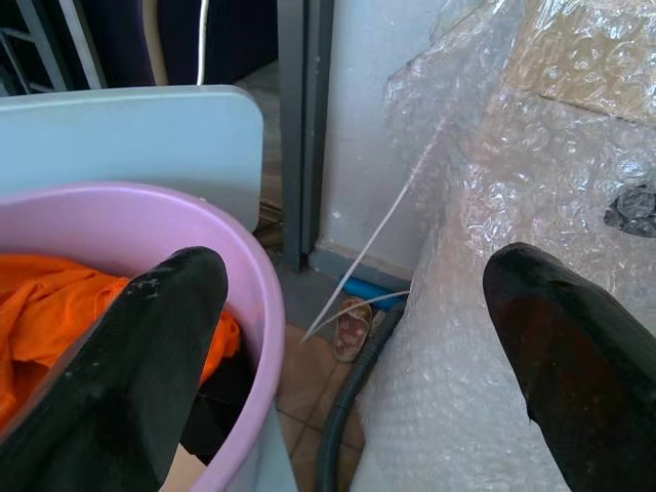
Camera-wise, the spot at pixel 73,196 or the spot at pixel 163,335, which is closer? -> spot at pixel 163,335
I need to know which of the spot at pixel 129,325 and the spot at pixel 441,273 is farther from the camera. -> spot at pixel 441,273
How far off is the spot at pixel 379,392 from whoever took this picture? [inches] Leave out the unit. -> 12.5
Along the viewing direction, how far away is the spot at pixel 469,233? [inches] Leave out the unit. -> 7.2
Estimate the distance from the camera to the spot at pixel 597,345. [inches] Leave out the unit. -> 2.5
